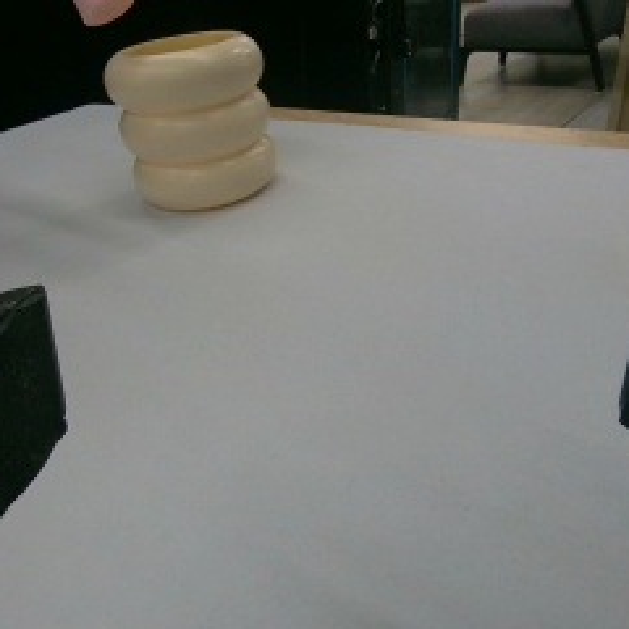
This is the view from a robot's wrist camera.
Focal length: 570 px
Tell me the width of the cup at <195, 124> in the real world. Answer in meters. Approximately 0.096 meters.
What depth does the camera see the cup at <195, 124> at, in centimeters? Approximately 35.2 centimeters.
